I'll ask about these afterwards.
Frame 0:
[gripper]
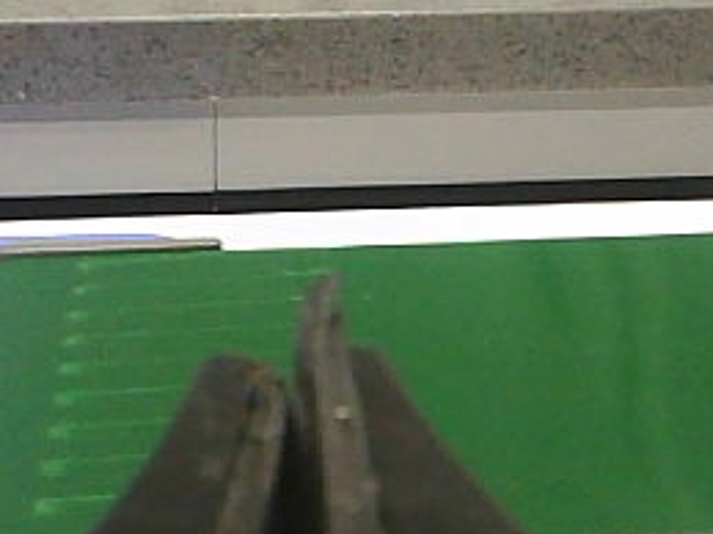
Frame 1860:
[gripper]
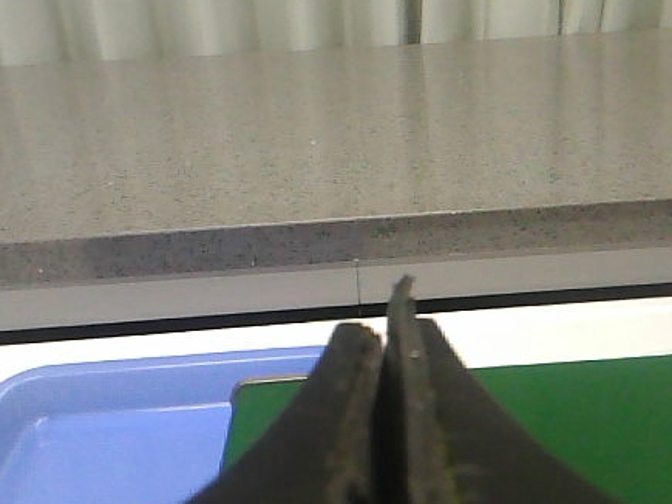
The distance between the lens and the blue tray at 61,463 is 51.3 cm.
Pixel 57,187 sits 70.0 cm from the camera.
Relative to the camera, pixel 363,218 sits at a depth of 59.6 cm.
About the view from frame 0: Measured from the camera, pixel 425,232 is 58.8 cm away.
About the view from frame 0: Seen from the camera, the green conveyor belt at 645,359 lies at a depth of 37.7 cm.
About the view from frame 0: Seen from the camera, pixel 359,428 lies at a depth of 9.7 cm.
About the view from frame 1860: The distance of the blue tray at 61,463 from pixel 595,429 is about 33.3 cm.
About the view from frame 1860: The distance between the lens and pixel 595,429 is 40.0 cm.
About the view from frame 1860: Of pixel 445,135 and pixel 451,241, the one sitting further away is pixel 445,135.
